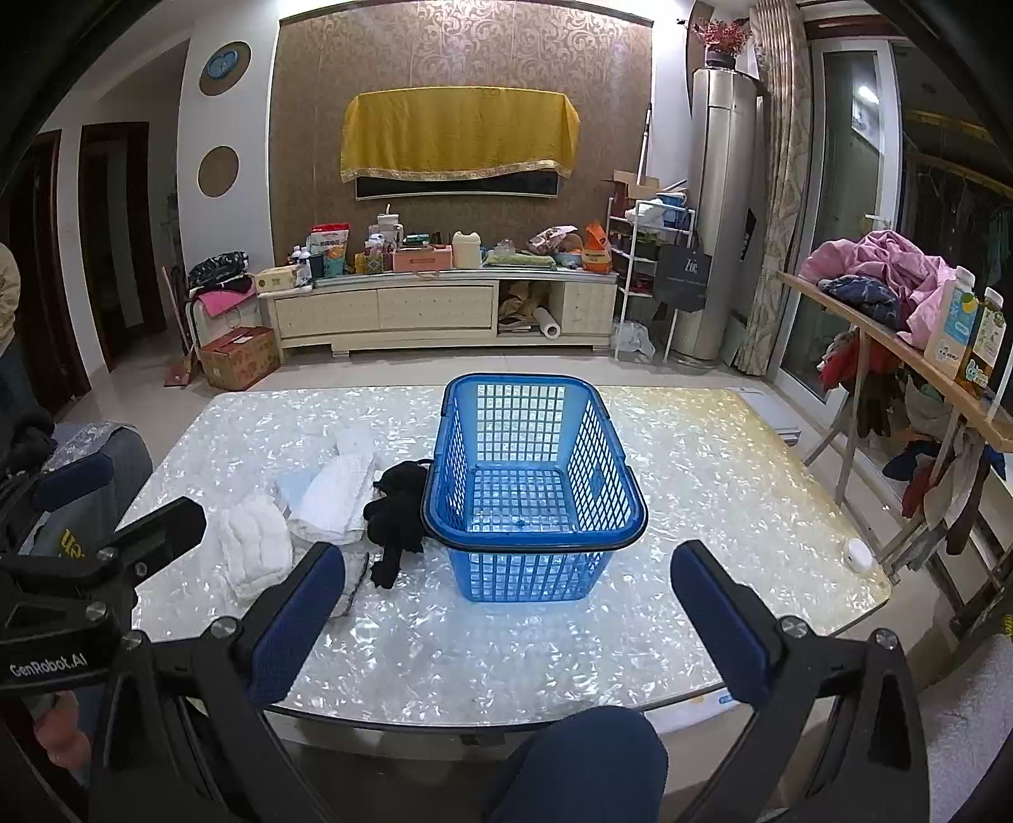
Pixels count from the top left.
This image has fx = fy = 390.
**Question:** How wide is the blue perforated basket at x=532, y=492, so I know how far to open the claw, in mm?
**Answer:** Roughly 185 mm.

**Question:** How long would a straight line from the blue perforated basket at x=532, y=492 to the white cloth at x=254, y=538 be, in mm?
**Answer:** Roughly 368 mm.

**Question:** How long would a straight line from the black soft toy at x=392, y=518 to the cardboard box at x=244, y=355 be, in mm?
**Answer:** Roughly 1640 mm.

**Question:** The white cloth at x=254, y=538 and the cardboard box at x=244, y=355: which of them is farther from the lens?
**Answer:** The cardboard box.

